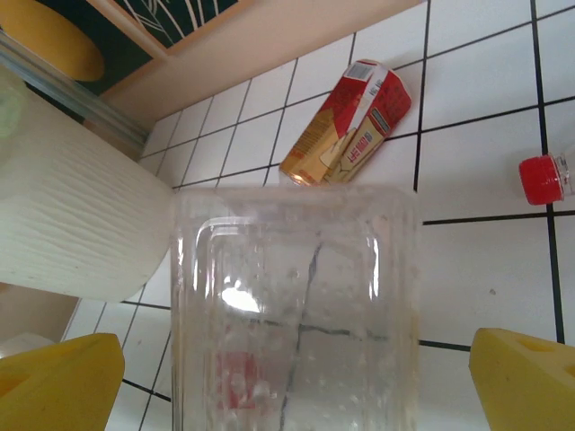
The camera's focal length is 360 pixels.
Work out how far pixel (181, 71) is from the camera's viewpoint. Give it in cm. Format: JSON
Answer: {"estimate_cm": 63.6}
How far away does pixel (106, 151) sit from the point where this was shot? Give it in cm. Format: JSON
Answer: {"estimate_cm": 49.3}
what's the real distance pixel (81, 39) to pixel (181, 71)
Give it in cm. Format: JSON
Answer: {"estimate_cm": 17.9}
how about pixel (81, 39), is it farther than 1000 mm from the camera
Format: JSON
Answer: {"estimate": false}
